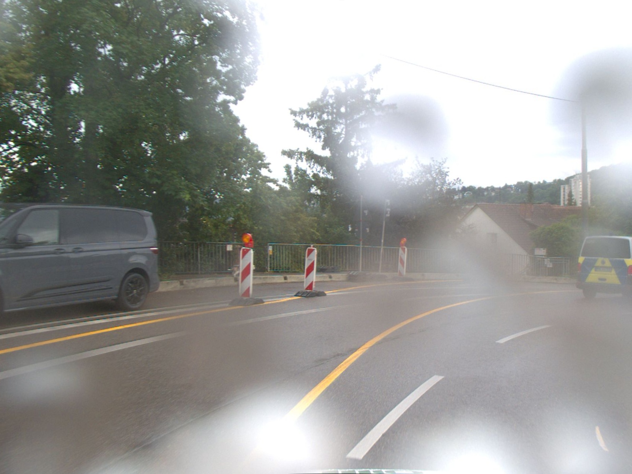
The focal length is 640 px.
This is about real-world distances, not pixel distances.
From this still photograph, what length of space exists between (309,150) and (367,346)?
23.3 m

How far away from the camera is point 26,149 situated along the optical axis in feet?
62.9

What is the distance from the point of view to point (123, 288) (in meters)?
12.0

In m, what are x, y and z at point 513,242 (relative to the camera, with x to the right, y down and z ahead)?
(16.91, 0.48, 53.96)

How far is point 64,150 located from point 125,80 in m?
2.57

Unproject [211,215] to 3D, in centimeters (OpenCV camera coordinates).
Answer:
(-327, -64, 2021)

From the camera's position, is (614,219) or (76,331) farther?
(614,219)

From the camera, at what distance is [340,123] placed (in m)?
36.1

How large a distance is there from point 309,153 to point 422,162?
6135 millimetres

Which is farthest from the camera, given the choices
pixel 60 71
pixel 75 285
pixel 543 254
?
pixel 543 254

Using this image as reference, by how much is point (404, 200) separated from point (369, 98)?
10.8 metres

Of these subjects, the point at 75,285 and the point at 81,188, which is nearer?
the point at 75,285

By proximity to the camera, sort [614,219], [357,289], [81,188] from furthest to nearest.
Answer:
[614,219] > [357,289] > [81,188]

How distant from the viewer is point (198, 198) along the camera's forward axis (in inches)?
677

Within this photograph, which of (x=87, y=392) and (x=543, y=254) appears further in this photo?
(x=543, y=254)

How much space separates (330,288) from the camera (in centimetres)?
1845

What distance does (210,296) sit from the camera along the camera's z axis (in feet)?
50.6

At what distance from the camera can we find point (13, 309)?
10082 millimetres

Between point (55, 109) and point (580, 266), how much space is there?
632 inches

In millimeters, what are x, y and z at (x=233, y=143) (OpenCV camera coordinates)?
(-2206, -2397, 17188)

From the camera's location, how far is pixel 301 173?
31.2m

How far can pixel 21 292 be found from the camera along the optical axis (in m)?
10.2

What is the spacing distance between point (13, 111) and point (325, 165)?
16.5 meters
